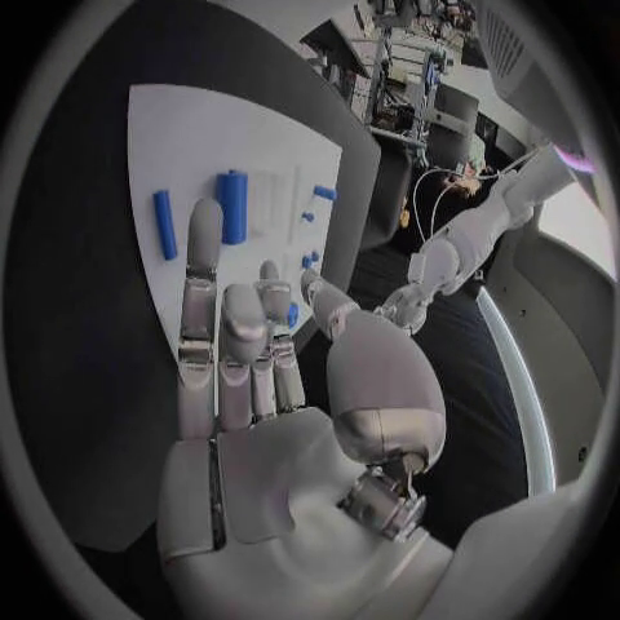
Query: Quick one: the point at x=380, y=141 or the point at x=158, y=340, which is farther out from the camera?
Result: the point at x=380, y=141
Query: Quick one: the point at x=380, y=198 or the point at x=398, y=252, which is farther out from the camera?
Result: the point at x=398, y=252
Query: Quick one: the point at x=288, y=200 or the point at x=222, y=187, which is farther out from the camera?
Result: the point at x=288, y=200
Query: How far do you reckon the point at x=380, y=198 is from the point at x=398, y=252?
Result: approx. 169.7 cm
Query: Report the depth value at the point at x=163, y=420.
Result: approx. 19.3 cm
